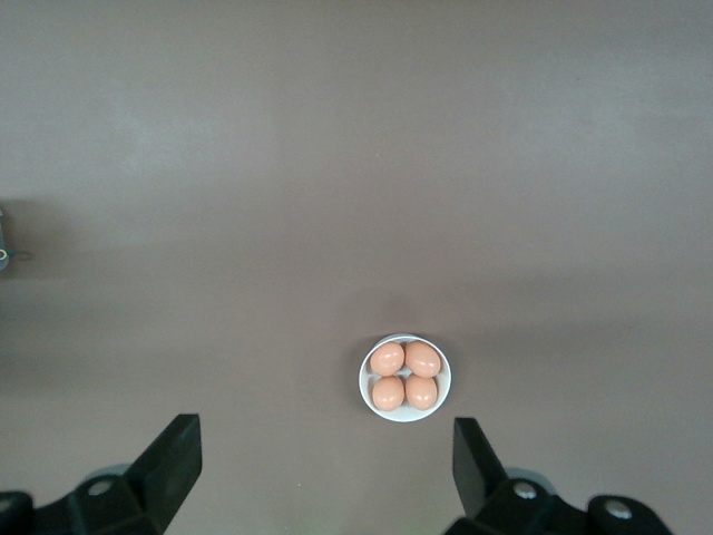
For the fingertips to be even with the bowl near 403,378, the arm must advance 39.4 centimetres.
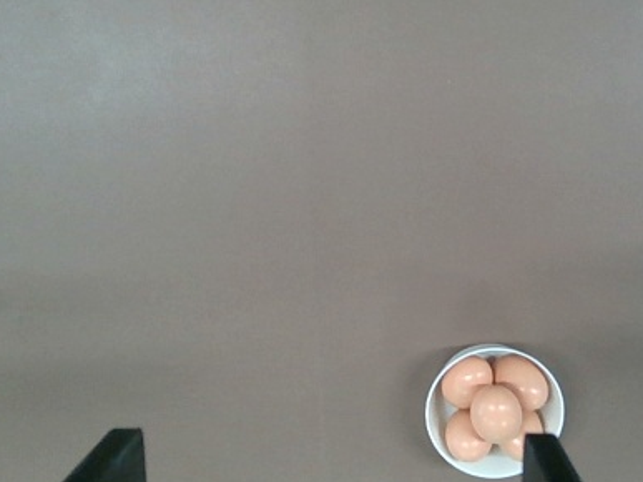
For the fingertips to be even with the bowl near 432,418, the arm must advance 37.9 centimetres.
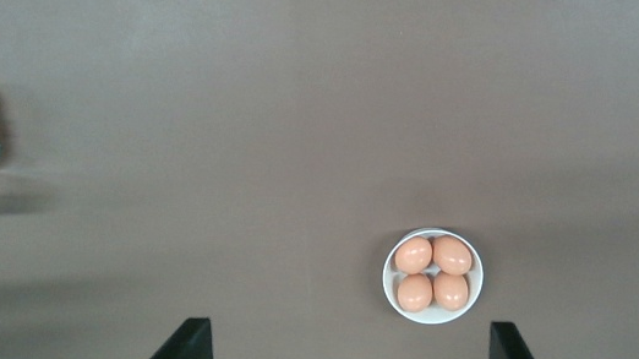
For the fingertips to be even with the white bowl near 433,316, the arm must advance 38.4 centimetres.
